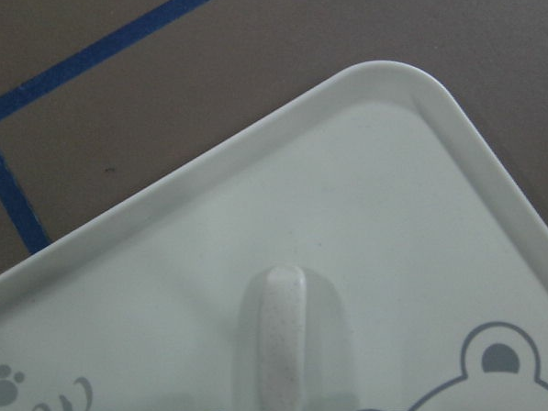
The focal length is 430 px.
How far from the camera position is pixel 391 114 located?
188 mm

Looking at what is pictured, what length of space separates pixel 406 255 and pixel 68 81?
0.550 ft

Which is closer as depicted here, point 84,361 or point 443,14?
point 84,361

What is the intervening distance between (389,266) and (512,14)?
13.4 centimetres

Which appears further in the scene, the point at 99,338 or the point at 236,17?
the point at 236,17

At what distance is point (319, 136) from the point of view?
187mm

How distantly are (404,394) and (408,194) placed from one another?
82 mm

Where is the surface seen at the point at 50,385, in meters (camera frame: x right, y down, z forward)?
(-0.089, 0.072, 0.170)

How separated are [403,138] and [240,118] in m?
0.073

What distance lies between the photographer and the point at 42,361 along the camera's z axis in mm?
171

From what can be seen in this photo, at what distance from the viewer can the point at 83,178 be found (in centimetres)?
18.5

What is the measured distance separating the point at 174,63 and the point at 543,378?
0.681ft

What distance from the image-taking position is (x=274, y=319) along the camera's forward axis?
171mm

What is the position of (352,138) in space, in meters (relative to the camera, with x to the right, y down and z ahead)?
(0.034, -0.030, 0.187)

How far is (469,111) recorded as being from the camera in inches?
7.55

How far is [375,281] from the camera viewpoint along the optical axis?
0.586ft

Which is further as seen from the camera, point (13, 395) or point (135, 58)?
point (135, 58)

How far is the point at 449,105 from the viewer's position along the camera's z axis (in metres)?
0.182

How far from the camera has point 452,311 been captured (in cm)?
17.7

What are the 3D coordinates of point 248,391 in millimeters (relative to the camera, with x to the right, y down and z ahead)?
(-10, 74, 171)

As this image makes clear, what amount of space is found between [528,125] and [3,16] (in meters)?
0.245
